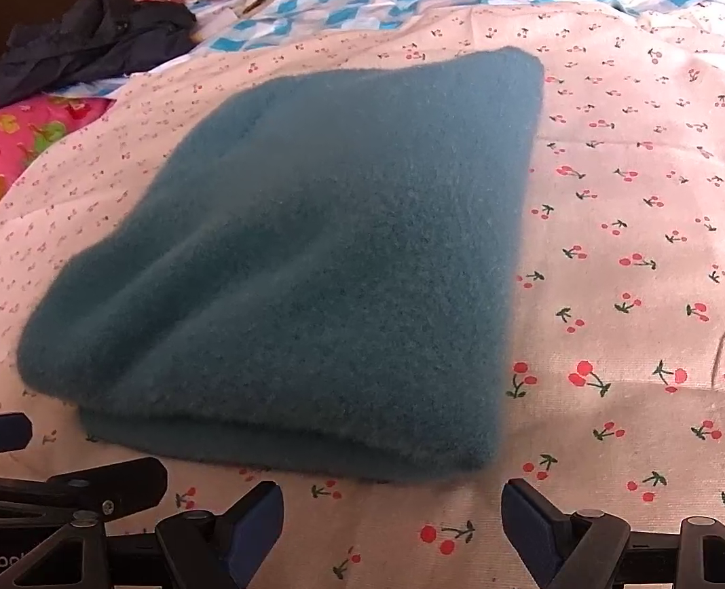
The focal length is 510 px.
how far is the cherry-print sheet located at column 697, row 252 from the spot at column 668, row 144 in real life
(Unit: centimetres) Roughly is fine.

Best guess: 11 cm.

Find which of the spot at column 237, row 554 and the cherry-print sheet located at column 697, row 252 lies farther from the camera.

The cherry-print sheet located at column 697, row 252 lies farther out.

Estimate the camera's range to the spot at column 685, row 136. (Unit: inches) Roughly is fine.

About 11 in.

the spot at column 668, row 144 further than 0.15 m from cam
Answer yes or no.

yes

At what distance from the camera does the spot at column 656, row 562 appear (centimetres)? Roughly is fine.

Somewhere near 7 cm.

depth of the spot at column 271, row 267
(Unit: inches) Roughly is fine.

About 7 in.

